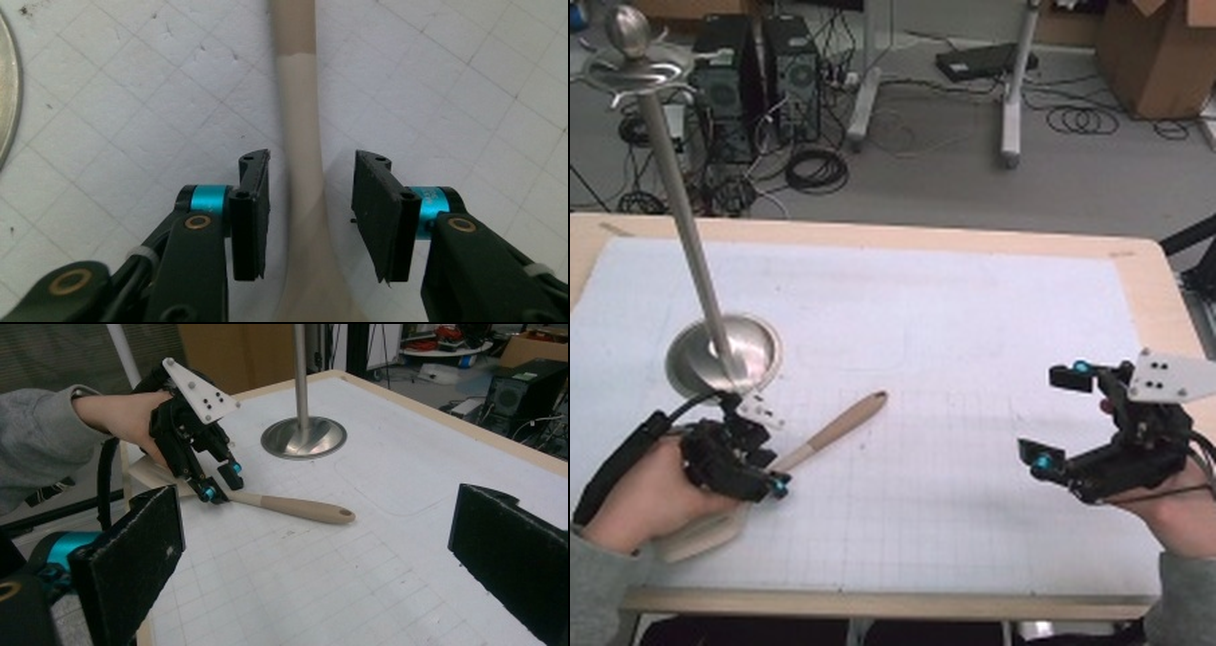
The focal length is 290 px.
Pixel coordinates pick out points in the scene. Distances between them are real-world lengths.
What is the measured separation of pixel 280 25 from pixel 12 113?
10.9 centimetres

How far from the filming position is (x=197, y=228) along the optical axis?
0.204 ft

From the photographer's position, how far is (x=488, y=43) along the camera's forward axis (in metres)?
0.126

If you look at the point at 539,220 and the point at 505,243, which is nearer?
the point at 505,243

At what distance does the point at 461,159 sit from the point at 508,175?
20 mm

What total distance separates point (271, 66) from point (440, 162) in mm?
78

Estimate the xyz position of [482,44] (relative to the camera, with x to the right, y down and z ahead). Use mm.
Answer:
(86, -50, 125)

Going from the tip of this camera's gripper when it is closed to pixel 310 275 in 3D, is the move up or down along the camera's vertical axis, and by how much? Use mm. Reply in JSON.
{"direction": "down", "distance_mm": 34}

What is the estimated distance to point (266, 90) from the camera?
117 millimetres

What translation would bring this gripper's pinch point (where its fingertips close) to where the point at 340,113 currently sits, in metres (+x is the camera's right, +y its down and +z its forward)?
(0.013, -0.027, 0.003)

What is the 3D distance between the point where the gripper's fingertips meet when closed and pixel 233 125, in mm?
36

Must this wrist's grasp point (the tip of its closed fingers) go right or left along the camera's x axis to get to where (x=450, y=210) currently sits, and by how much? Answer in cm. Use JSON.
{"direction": "right", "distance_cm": 3.3}

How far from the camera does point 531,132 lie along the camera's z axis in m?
0.119

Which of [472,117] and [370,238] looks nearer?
[370,238]

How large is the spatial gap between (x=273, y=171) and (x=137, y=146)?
0.053 meters

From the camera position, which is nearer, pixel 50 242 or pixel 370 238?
pixel 370 238

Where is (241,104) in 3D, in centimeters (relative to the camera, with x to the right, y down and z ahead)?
(-1.7, -2.3, 11.6)

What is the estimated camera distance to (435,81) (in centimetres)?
12.1

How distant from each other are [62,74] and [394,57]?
136mm

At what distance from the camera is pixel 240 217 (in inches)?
2.54

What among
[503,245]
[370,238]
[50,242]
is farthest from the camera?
[50,242]

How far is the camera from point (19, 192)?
10.6 centimetres

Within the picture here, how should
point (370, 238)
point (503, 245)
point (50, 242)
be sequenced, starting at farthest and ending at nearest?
point (50, 242) → point (370, 238) → point (503, 245)

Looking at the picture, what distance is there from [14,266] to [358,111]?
0.453ft

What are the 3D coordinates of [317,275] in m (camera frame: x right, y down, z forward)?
(0.012, 0.041, 0.105)

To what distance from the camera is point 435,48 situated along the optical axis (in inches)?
4.87

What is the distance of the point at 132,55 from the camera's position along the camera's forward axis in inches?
4.63
